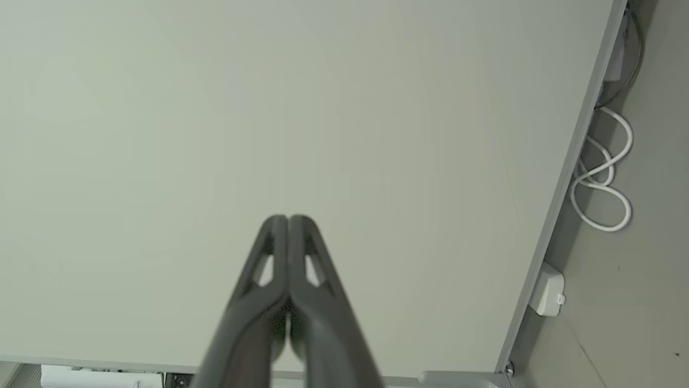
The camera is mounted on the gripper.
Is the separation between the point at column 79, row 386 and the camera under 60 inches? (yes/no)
yes
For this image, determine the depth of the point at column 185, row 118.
approx. 28.0 inches
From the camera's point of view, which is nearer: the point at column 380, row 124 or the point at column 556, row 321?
the point at column 380, row 124
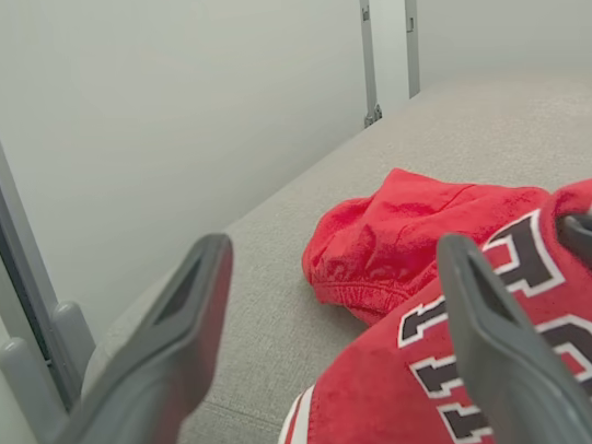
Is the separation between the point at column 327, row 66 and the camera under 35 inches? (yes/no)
no
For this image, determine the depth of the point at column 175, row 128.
approx. 34.9 inches
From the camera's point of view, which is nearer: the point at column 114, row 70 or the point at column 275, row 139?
the point at column 114, row 70
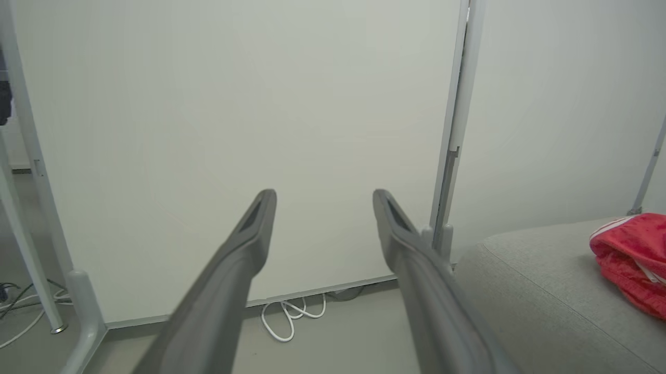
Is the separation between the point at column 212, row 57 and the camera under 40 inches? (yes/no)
yes
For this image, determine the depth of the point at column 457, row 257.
approx. 36.2 inches
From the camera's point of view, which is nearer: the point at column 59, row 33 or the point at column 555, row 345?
the point at column 555, row 345
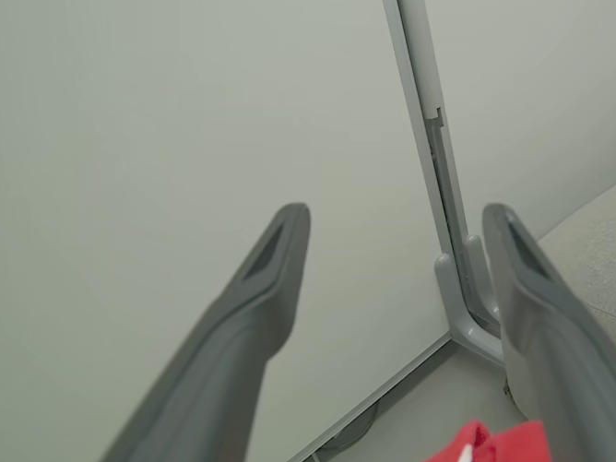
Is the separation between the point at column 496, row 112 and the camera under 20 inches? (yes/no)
no
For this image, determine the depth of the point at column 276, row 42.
approx. 23.3 inches
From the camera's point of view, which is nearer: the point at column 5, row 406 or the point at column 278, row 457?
the point at column 5, row 406
